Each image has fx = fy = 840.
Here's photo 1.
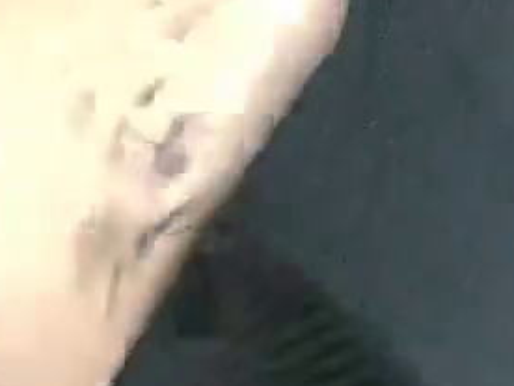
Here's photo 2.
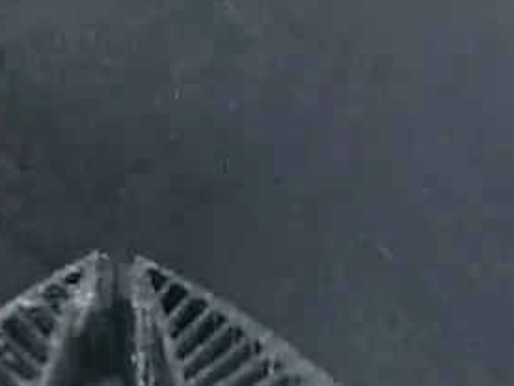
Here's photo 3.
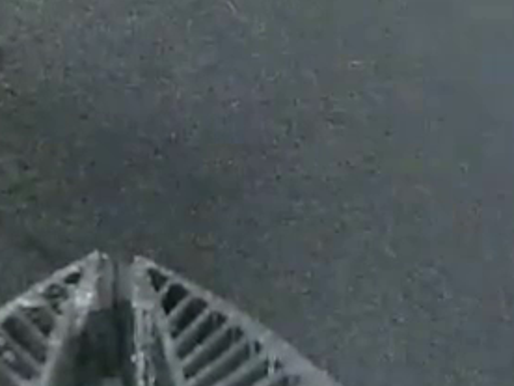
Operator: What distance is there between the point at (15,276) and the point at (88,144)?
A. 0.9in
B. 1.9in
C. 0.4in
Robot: B. 1.9in
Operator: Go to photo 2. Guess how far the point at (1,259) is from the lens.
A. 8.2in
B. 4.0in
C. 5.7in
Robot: A. 8.2in
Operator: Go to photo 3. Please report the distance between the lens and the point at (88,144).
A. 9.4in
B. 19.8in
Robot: A. 9.4in
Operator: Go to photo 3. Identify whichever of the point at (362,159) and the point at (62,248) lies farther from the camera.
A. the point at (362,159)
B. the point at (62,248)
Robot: A. the point at (362,159)
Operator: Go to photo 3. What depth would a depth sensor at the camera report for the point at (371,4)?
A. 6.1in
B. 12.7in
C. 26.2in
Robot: B. 12.7in
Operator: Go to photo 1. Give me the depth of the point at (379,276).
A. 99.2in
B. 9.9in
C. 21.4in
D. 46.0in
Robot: B. 9.9in
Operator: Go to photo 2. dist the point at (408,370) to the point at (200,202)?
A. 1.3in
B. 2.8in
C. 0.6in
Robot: B. 2.8in
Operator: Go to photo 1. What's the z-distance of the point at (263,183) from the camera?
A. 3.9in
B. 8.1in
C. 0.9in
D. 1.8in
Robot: B. 8.1in
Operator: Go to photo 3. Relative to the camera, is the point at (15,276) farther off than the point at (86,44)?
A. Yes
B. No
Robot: B. No
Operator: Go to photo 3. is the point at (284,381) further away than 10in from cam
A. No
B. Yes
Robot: A. No
